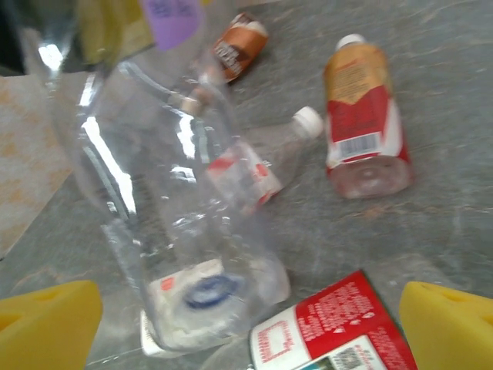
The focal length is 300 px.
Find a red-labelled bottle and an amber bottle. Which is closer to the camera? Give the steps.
Red-labelled bottle: at (327, 331), depth ≈ 17.8 cm
Amber bottle: at (362, 116), depth ≈ 24.2 cm
Compare the depths: 17.8 < 24.2
Closer to the camera: red-labelled bottle
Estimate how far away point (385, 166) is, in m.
0.233
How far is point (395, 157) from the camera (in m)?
0.221
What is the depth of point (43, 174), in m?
0.609
